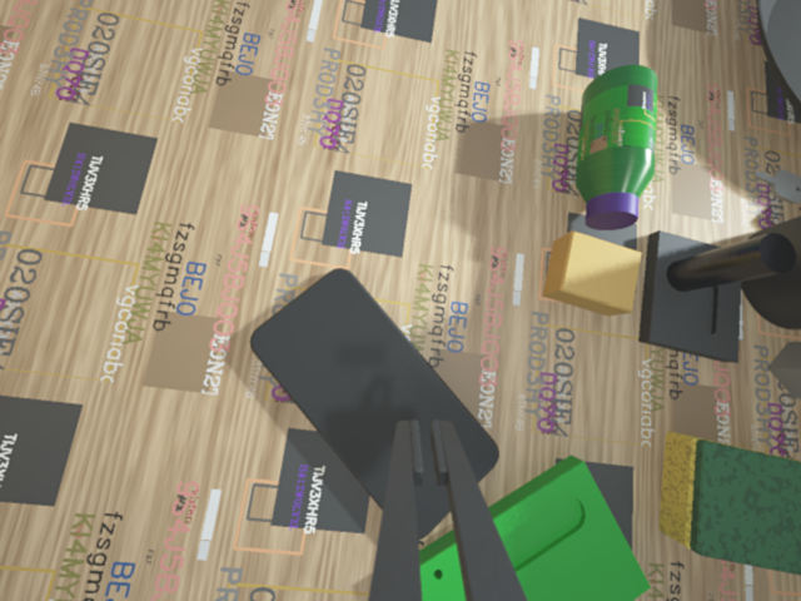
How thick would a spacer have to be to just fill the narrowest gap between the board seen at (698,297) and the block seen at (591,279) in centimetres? approx. 2 centimetres
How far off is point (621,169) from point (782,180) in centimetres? approx. 18 centimetres
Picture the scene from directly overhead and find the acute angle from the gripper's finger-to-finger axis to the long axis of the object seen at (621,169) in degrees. approx. 81°
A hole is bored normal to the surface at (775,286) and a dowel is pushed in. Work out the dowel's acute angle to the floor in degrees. approx. 3°
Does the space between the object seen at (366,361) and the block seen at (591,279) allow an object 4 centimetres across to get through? yes
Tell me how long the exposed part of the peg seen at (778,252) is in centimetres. approx. 6 centimetres
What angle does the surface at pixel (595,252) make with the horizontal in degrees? approx. 0°
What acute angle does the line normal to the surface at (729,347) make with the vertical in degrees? approx. 0°
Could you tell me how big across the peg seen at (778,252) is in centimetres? approx. 2 centimetres
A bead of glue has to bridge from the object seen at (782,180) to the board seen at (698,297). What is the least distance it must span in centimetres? approx. 7 centimetres
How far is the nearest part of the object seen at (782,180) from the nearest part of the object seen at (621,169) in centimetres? approx. 11 centimetres
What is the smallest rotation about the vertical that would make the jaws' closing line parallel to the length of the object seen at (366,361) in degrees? approx. 49°
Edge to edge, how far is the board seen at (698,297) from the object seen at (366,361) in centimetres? approx. 13 centimetres
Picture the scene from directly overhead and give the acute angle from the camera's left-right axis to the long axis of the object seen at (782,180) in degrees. approx. 20°
